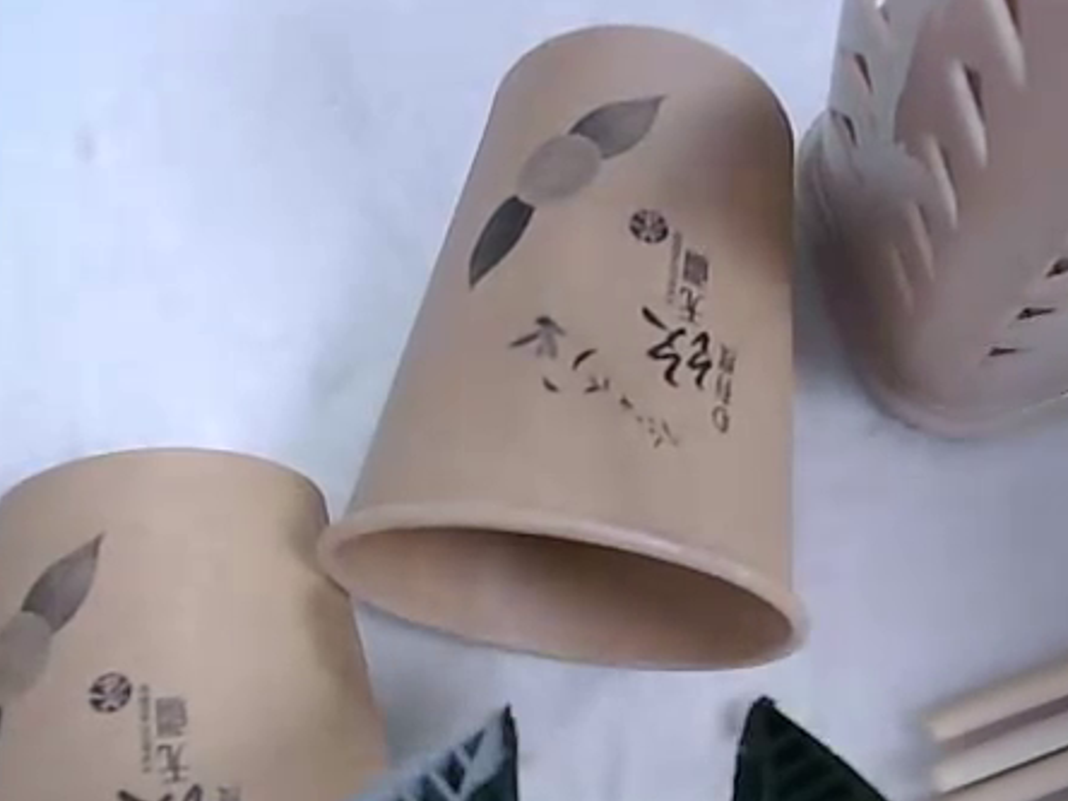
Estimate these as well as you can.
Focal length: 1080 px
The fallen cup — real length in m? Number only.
0.103
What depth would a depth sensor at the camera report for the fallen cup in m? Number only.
0.139
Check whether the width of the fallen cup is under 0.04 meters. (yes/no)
no
